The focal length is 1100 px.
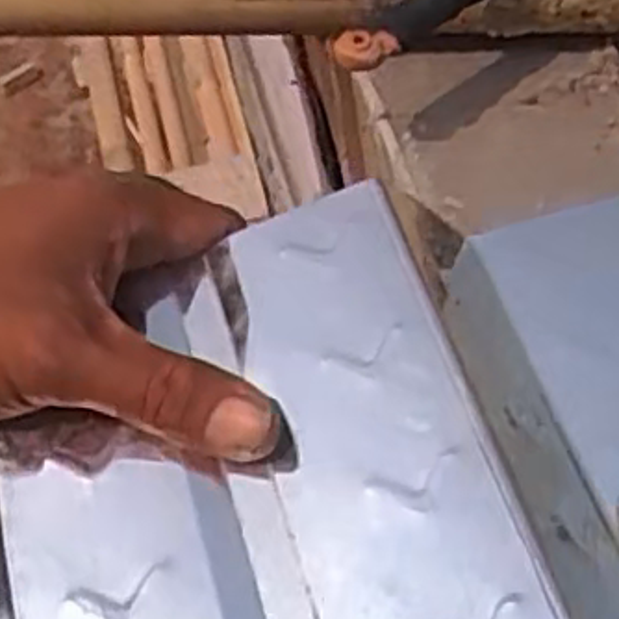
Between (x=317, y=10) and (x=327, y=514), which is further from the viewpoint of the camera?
(x=317, y=10)

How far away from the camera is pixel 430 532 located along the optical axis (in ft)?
0.981

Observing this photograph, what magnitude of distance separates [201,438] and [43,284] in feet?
0.209

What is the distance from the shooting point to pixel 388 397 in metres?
0.323

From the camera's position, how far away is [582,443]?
349 millimetres

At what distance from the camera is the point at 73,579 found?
309 mm

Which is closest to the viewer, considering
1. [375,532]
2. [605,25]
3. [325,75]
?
[375,532]

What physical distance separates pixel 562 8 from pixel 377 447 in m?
0.473

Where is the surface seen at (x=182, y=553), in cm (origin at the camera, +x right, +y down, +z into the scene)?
(-3.5, 6.8, 31.3)

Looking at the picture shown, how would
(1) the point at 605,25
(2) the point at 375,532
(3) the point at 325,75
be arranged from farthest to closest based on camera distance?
1. (3) the point at 325,75
2. (1) the point at 605,25
3. (2) the point at 375,532

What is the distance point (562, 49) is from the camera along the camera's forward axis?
738 mm

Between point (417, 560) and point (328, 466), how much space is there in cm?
3.9

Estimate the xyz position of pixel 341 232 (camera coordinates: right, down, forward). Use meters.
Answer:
(0.011, -0.025, 0.360)

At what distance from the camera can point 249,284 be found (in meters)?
0.358

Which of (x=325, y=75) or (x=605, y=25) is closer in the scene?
(x=605, y=25)

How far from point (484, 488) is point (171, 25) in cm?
55.7

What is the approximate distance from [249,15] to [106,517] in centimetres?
51.0

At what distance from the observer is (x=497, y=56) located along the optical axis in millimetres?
741

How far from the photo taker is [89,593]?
0.306m

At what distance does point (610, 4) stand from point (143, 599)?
52.6 centimetres

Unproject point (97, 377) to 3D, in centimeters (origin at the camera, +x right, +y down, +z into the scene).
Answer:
(-5.9, 1.9, 31.5)

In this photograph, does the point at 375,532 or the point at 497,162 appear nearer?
the point at 375,532

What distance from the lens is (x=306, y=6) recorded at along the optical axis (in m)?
0.738
